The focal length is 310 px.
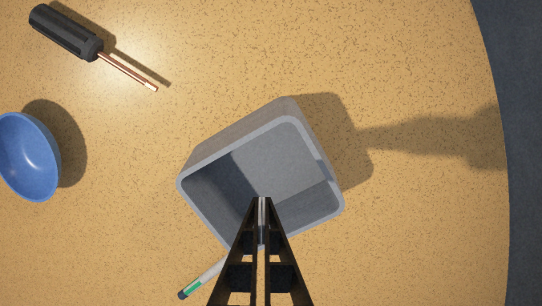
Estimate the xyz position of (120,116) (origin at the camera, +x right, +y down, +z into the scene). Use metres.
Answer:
(-0.124, -0.031, 0.236)

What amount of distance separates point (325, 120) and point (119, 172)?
0.18m

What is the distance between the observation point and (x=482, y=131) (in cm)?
23.5

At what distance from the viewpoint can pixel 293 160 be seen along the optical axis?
0.25 metres

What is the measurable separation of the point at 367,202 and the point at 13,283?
53.0 cm

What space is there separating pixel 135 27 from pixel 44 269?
345mm

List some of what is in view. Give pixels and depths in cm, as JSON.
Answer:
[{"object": "screwdriver", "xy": [76, 39], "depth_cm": 18.9}, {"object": "bin", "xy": [261, 173], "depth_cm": 25.1}, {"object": "pen", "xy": [203, 279], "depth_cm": 29.4}, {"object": "bowl", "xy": [26, 155], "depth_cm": 24.7}]

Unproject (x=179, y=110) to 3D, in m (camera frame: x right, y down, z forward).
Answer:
(-0.071, -0.034, 0.234)

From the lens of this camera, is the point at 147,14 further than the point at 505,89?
No

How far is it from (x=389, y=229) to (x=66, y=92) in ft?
1.05

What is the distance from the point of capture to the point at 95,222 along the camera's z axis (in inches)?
11.09

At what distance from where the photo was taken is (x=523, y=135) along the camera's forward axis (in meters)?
0.50

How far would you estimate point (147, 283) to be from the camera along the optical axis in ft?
1.03

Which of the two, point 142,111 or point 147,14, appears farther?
point 142,111

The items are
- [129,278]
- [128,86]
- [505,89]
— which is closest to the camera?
[128,86]

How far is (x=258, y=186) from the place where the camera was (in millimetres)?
256

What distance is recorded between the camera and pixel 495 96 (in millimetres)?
222

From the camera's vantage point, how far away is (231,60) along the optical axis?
0.716ft
